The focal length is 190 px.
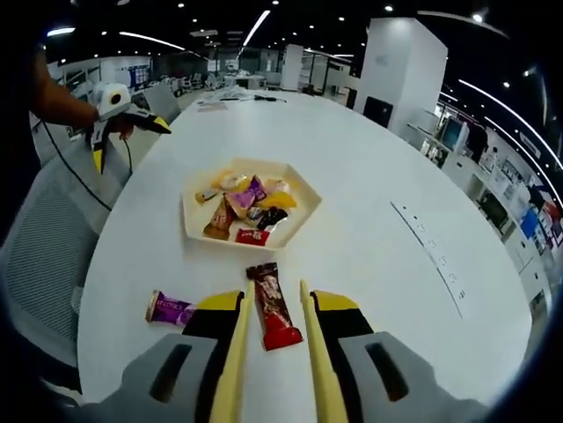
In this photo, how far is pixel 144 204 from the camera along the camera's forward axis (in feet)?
0.896

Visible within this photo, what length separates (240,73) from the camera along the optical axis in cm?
465.9

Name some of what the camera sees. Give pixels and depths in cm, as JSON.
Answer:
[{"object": "white counter", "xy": [386, 186], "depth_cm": 40.9}]

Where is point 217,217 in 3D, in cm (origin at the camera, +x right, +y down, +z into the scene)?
(-8.5, 0.7, 24.8)

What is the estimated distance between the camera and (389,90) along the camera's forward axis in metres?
1.982

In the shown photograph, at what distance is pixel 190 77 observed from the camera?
15.819 feet

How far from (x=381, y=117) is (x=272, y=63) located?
490.2 cm

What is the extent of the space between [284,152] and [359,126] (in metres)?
0.625

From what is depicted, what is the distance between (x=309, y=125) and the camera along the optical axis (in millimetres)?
684

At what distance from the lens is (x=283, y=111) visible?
2.709 ft

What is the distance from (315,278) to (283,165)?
0.215 m

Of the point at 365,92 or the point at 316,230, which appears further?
the point at 365,92

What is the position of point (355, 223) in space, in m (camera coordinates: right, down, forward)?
(0.130, 0.019, 0.298)

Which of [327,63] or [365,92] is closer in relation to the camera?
[365,92]

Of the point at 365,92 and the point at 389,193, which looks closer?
the point at 389,193

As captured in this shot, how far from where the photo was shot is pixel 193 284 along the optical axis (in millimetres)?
192

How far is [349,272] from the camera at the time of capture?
226 mm

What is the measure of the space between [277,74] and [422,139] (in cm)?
500.8
